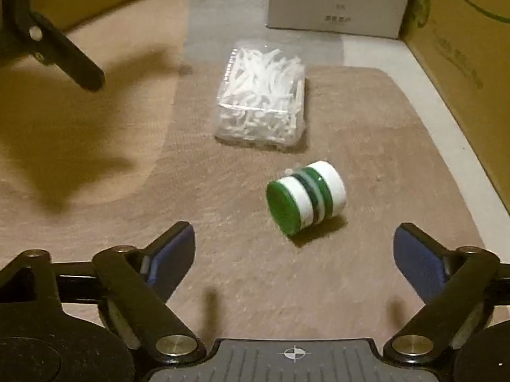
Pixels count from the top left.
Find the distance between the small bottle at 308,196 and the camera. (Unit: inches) 7.8 inches
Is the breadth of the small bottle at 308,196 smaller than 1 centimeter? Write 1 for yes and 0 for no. 0
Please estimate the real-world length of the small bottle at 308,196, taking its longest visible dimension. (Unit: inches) 1.6 inches
